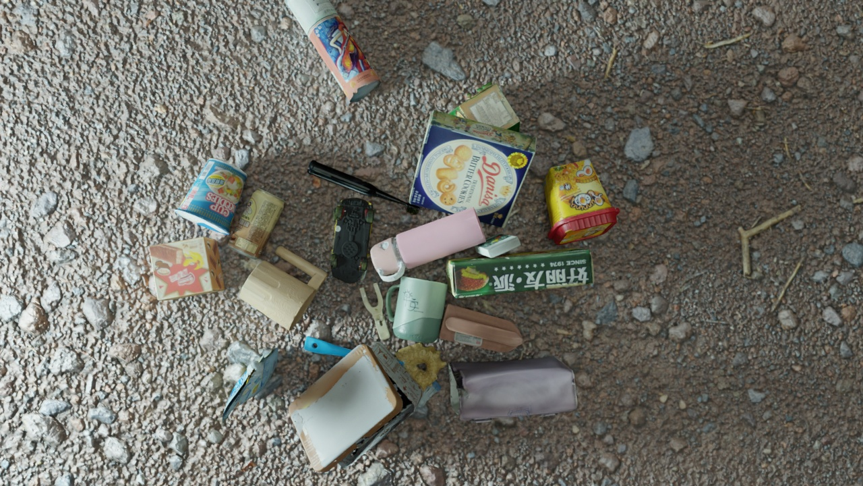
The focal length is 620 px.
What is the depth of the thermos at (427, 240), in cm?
107.8
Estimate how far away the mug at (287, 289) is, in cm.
107.9
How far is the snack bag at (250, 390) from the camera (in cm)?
100.6
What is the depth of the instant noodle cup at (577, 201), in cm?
110.4
